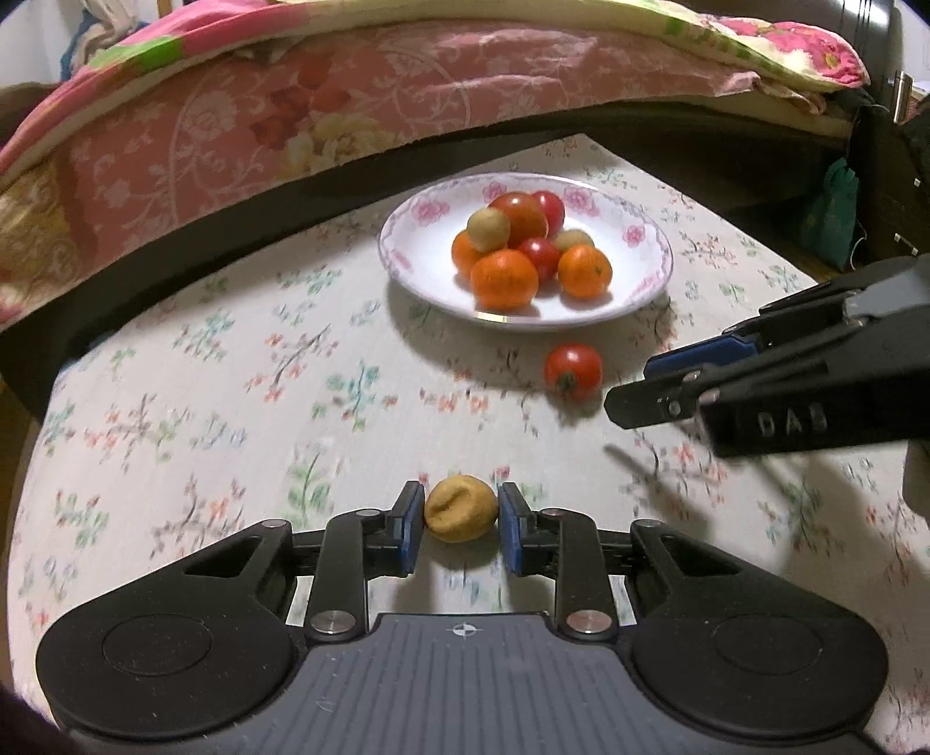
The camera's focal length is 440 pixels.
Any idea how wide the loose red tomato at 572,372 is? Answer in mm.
29 mm

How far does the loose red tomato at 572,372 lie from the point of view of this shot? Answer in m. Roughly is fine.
0.20 m

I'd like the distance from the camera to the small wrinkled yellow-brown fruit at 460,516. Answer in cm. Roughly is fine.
14 cm

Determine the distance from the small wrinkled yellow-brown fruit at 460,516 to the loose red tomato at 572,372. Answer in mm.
91 mm

